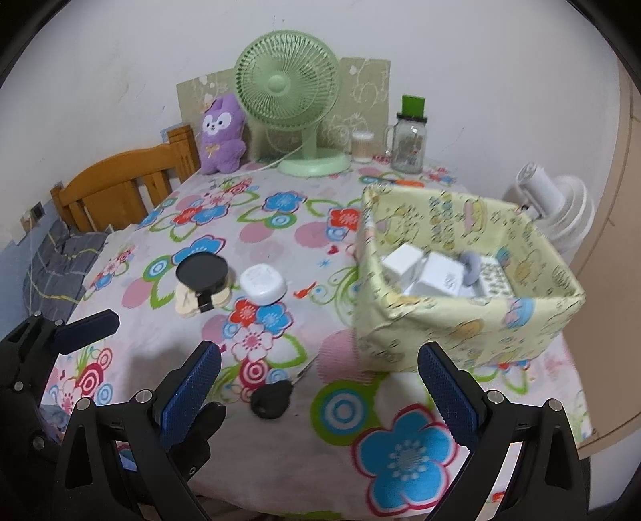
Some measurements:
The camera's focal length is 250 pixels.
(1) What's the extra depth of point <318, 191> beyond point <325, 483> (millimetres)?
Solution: 313 mm
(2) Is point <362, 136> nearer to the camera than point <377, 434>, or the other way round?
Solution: Point <377, 434>
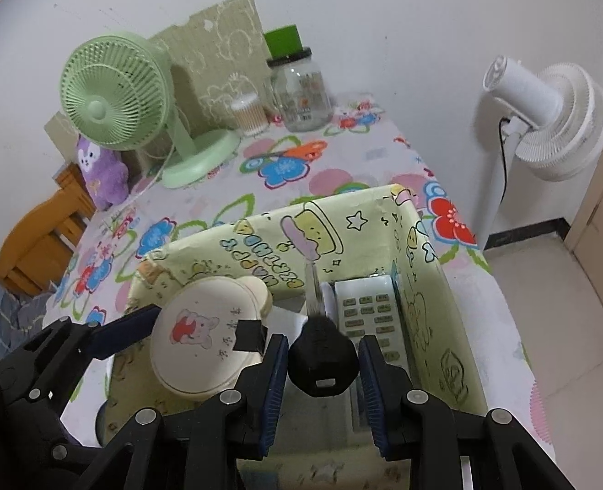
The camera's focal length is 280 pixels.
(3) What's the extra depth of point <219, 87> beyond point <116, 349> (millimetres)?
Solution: 372 mm
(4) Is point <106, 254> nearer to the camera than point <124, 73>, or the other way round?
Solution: Point <124, 73>
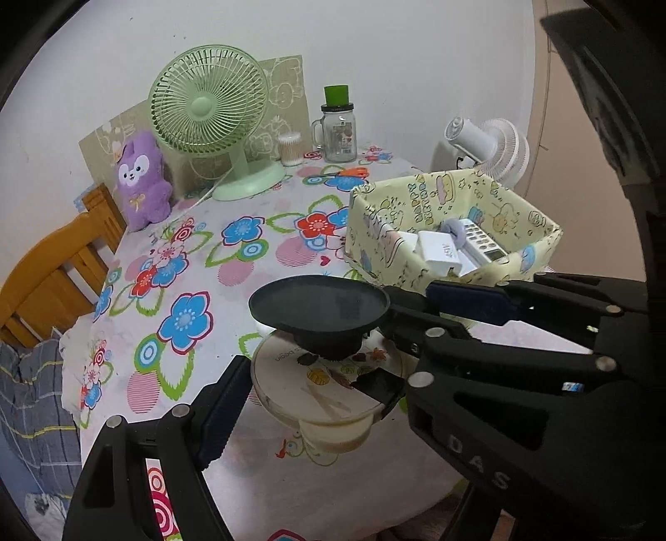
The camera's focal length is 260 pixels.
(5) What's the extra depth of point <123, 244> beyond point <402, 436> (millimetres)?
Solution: 251 mm
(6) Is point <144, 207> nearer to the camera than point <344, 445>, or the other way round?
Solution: Point <344, 445>
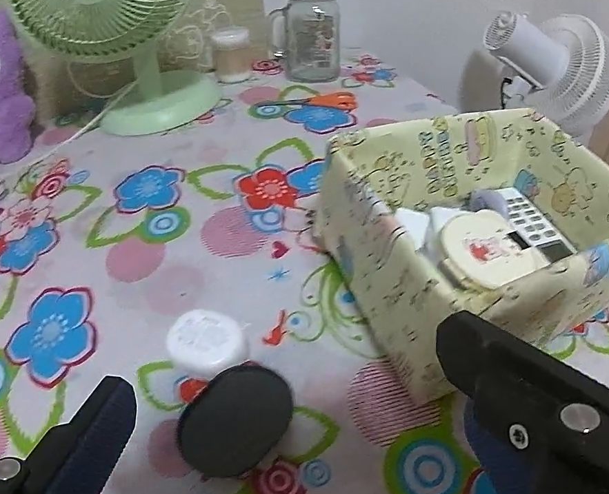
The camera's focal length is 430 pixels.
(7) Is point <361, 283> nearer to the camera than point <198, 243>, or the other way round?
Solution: Point <361, 283>
